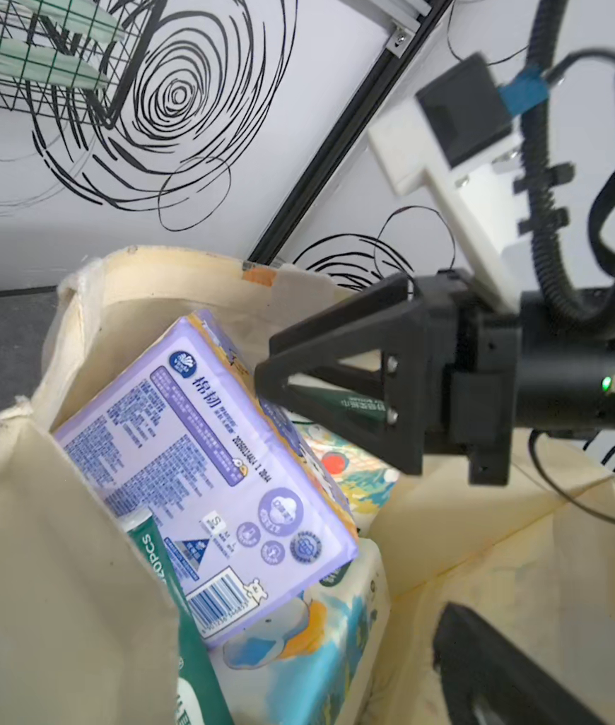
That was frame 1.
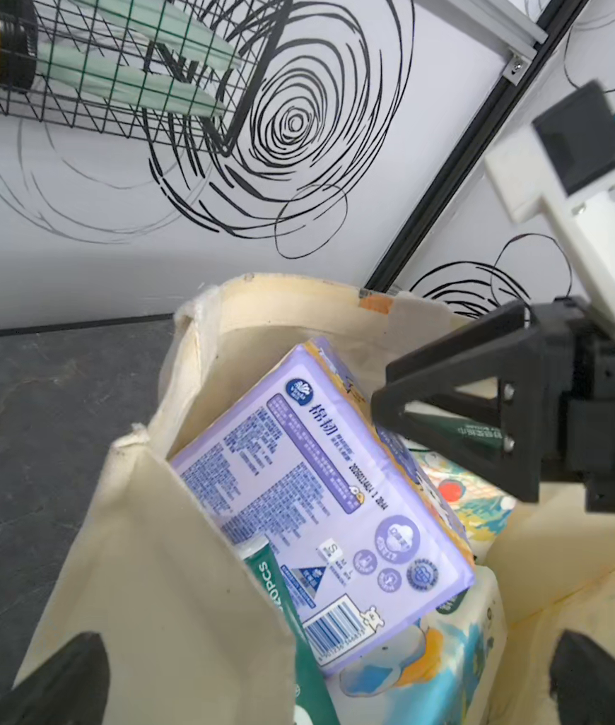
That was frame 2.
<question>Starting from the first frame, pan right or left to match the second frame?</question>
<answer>left</answer>
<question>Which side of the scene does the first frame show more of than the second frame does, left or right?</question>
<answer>right</answer>
